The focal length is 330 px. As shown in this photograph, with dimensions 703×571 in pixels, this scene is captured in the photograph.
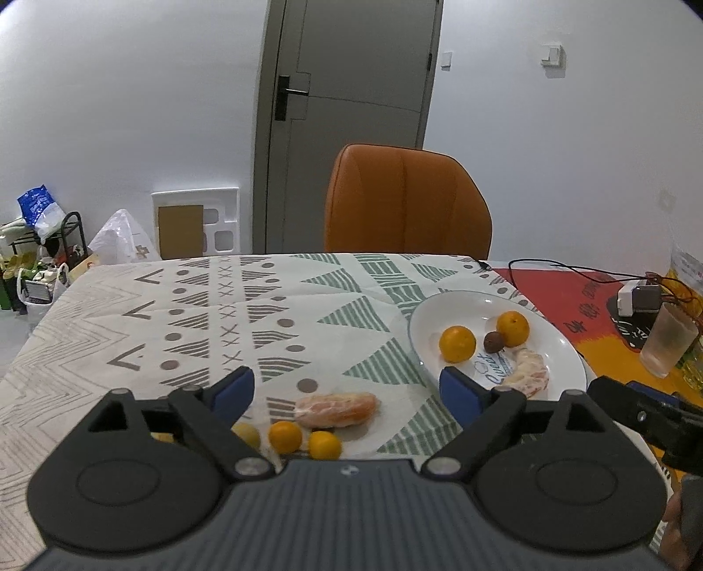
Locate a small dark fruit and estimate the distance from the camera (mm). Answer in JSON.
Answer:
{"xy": [493, 341], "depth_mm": 338}

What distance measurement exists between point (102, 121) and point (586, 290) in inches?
78.58

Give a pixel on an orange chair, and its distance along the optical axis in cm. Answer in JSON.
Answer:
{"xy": [407, 202], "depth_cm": 80.5}

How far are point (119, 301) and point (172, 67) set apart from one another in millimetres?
1417

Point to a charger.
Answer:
[637,299]

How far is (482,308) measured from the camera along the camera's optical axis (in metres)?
0.38

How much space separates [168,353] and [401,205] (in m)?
0.66

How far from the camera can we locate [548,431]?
0.07m

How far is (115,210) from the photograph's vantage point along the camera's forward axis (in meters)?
1.35

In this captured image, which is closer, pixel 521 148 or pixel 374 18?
pixel 521 148

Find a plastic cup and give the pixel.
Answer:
(668,345)

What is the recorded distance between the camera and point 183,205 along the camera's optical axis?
1.44m

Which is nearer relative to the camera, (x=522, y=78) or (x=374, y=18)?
(x=522, y=78)

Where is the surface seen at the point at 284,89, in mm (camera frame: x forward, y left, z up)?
(1323, 310, 972)

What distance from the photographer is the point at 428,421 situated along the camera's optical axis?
25.8cm

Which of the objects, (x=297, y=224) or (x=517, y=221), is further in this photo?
(x=297, y=224)

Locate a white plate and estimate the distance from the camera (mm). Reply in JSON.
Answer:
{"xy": [466, 308], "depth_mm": 379}

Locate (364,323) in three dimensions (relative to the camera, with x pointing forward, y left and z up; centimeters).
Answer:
(37.1, -1.8, -3.4)

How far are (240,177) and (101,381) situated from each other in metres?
1.45

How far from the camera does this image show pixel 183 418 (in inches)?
2.95

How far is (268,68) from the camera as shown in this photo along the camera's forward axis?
1243 mm

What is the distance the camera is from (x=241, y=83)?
1.25 meters
